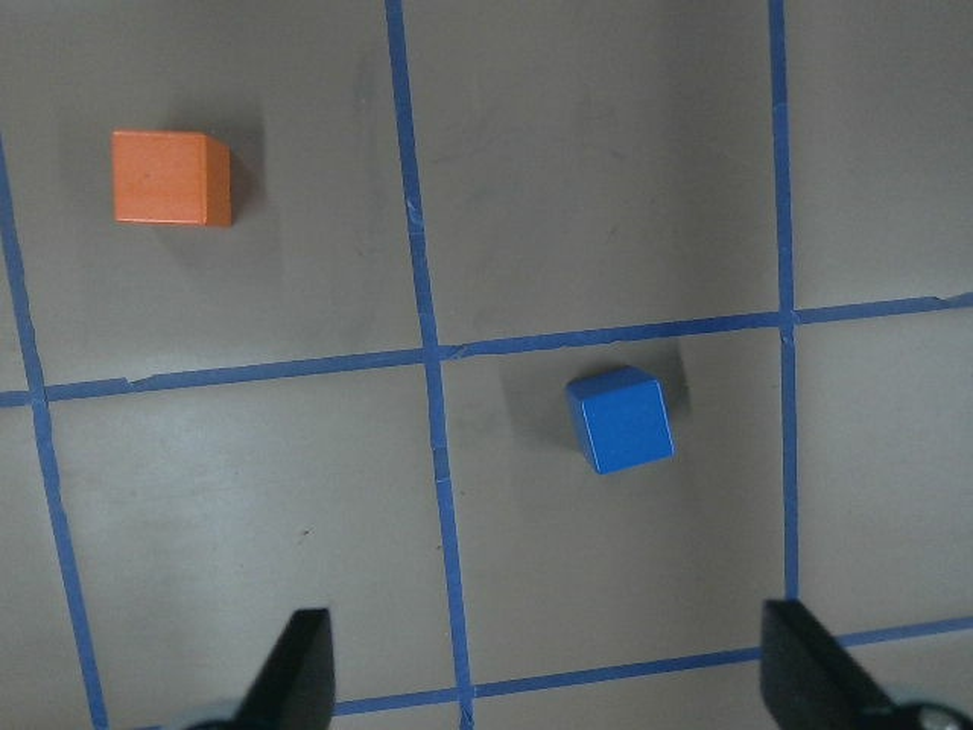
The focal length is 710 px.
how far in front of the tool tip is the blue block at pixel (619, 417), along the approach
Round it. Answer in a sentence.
Only counting the approach direction, the blue block at pixel (619, 417) is forward of the fingertip plane by 0.26 meters.
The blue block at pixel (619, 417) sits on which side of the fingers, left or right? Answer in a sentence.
The blue block at pixel (619, 417) is positioned to the gripper's right.
